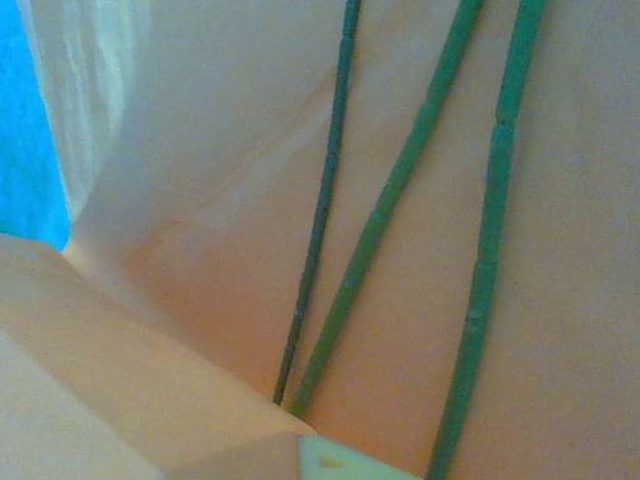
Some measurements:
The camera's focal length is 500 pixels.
How far is the surface at <194, 152> from the surface at <599, 290> in meters?
0.171 m
How far off is the surface at <35, 26> from the surface at <574, 301> in meters?
0.383 m
how far the surface at <594, 22> from the surface at <160, 276>
I need it in meters.
0.215 m
From this vantage point, how far off is the surface at <35, 26> in meters?
0.346 m
Can you tell how far the surface at <594, 22> is from the camera in meters?
0.116 m
Which lies at a shorter distance from the camera: the surface at <160, 276> or the surface at <437, 54>?
The surface at <437, 54>
Can you tell how far the surface at <599, 290> is from the camera in meters?
0.119 m
i need the depth for the surface at <574, 301>
I need it in meters.
0.123 m
